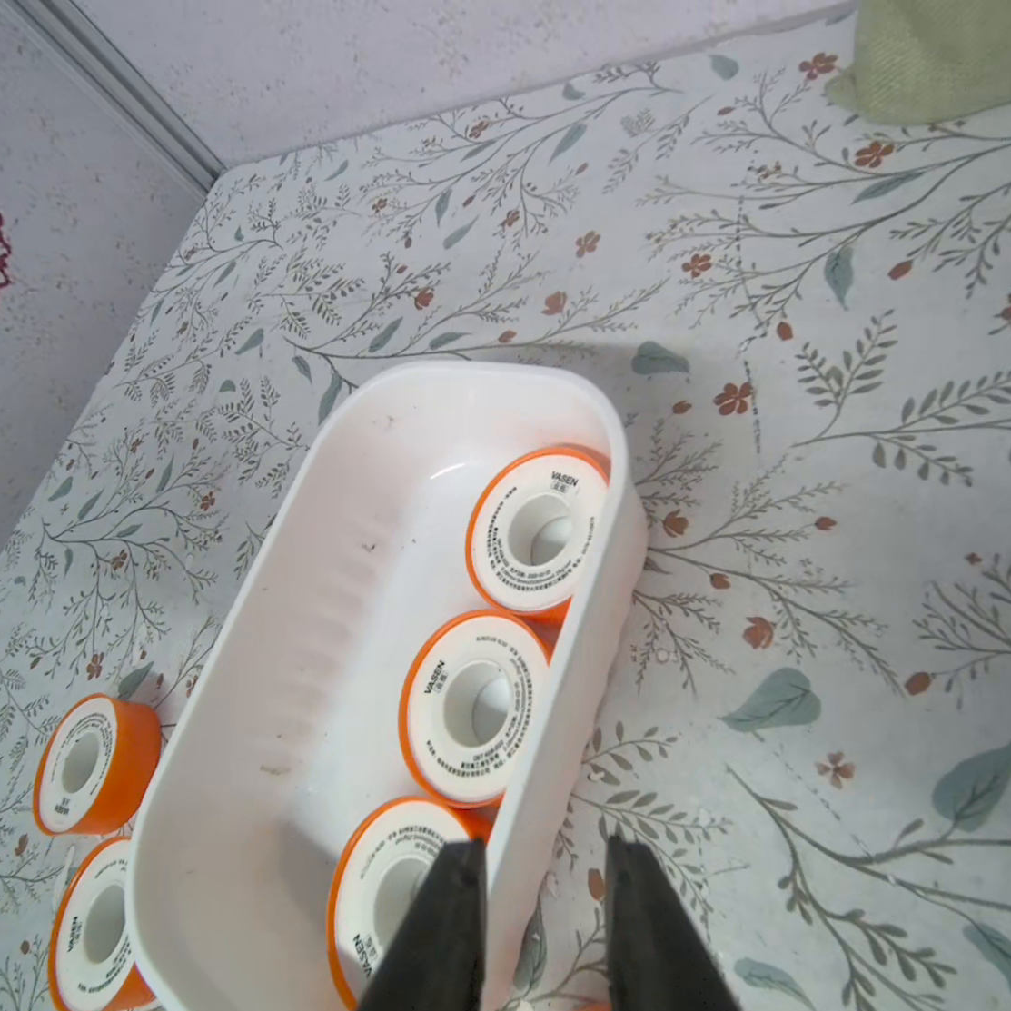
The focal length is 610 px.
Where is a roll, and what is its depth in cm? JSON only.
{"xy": [534, 520], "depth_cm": 27.5}
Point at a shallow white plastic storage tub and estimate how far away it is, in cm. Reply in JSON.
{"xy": [280, 762], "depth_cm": 29.4}
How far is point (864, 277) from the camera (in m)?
0.271
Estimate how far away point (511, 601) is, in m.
0.255
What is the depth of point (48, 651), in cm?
45.6
